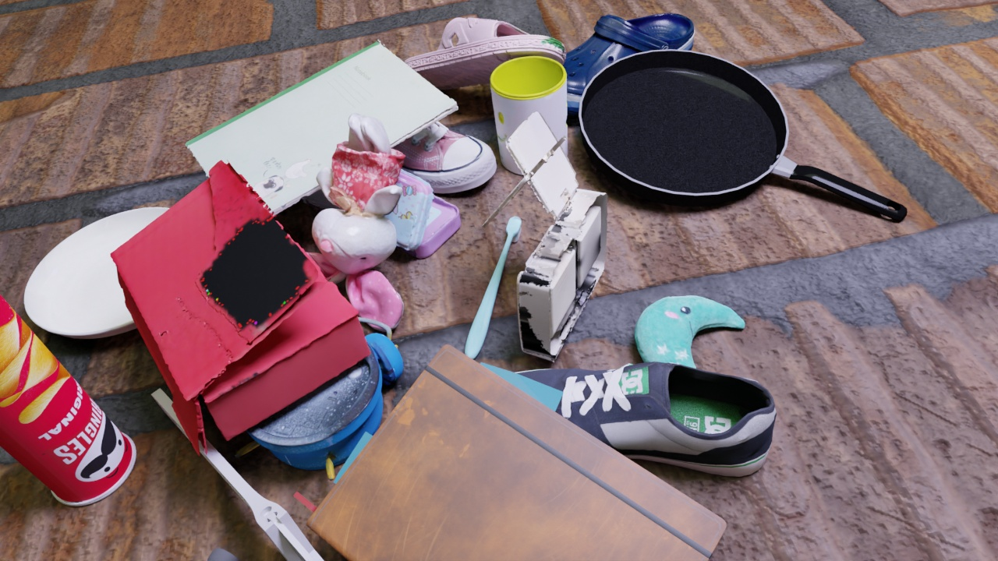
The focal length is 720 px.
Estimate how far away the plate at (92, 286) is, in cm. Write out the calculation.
Edges: (29, 317), (168, 208)
Physical span across the line of sight ≈ 18.3 cm
Span in pixels = √((168 − 29)² + (317 − 208)²) = 177 px
Depth = focal length × physical span ÷ span in pixels = 720 × 18.3 ÷ 177 = 74.4 cm
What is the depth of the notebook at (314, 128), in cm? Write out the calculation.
Edges: (208, 172), (407, 64)
Physical span across the line of sight ≈ 24.4 cm
Span in pixels = √((407 − 208)² + (172 − 64)²) = 226 px
Depth = focal length × physical span ÷ span in pixels = 720 × 24.4 ÷ 226 = 77.7 cm
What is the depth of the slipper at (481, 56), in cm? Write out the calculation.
Edges: (406, 63), (556, 39)
Physical span across the line of sight ≈ 18.5 cm
Span in pixels = √((556 − 406)² + (63 − 39)²) = 152 px
Depth = focal length × physical span ÷ span in pixels = 720 × 18.5 ÷ 152 = 87.6 cm
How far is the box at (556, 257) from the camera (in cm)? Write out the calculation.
Edges: (539, 114), (539, 358)
Physical span across the line of sight ≈ 20.9 cm
Span in pixels = 358 − 114 = 244 px
Depth = focal length × physical span ÷ span in pixels = 720 × 20.9 ÷ 244 = 61.7 cm
